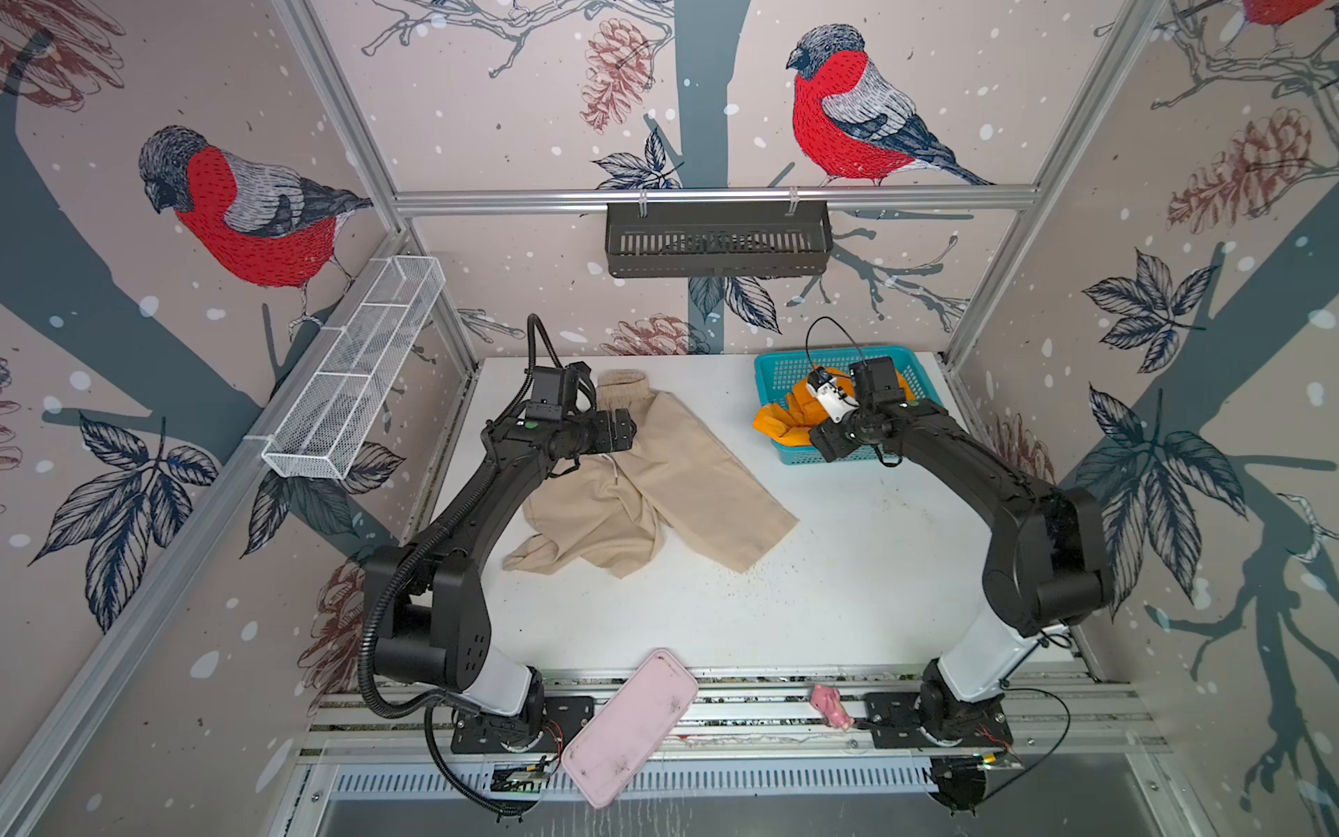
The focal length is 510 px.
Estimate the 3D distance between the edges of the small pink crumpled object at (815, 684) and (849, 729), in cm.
7.0
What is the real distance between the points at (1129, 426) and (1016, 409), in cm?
27.3
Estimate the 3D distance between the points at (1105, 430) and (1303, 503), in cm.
26.8
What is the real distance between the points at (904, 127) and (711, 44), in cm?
35.9
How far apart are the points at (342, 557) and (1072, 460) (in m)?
1.24
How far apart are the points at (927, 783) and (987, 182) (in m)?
1.00
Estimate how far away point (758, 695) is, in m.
0.78
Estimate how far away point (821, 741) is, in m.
0.74
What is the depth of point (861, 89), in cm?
83.8
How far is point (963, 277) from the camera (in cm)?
109.2
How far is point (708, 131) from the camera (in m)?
0.89
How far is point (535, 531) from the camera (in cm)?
93.3
